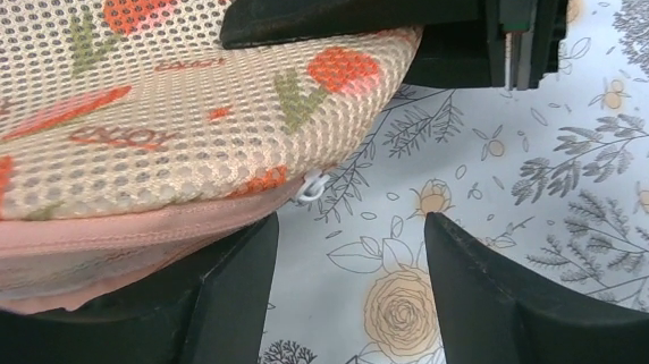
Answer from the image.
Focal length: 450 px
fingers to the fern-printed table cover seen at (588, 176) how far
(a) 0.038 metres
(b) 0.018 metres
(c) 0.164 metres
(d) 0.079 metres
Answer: (c)
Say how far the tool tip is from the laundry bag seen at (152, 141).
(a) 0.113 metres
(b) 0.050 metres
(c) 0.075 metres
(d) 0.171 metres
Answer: (c)
